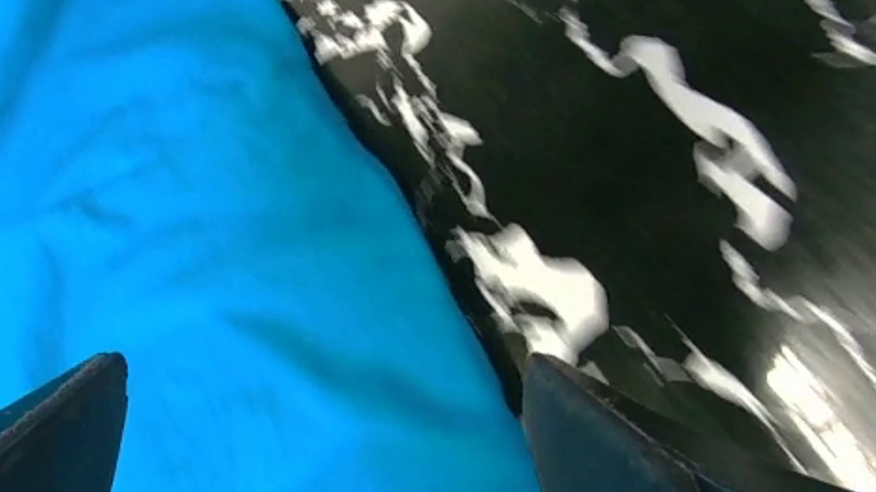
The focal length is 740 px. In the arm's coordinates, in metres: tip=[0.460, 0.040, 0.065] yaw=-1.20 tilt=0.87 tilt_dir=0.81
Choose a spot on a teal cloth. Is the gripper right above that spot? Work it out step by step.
Teal cloth: pixel (100, 156)
Going straight down, the gripper lands at: (406, 335)
Error right in the picture ~ -0.100 m
Error up in the picture ~ 0.049 m
Picture right, in the arm's axes = (cos(yaw), sin(yaw)) = (cos(-1.20), sin(-1.20)) = (0.362, -0.932)
Picture up, in the arm's axes = (-sin(yaw), cos(yaw)) = (0.932, 0.362)
Move = error right * picture right + error up * picture up = -0.100 * (0.362, -0.932) + 0.049 * (0.932, 0.362) = (0.009, 0.111) m
Goal = tip + move = (0.460, 0.040) + (0.009, 0.111) = (0.469, 0.151) m
Distance to move = sqrt(0.009**2 + 0.111**2) = 0.111 m
Lined up (within 0.02 m)? 0.111 >= 0.02, so no
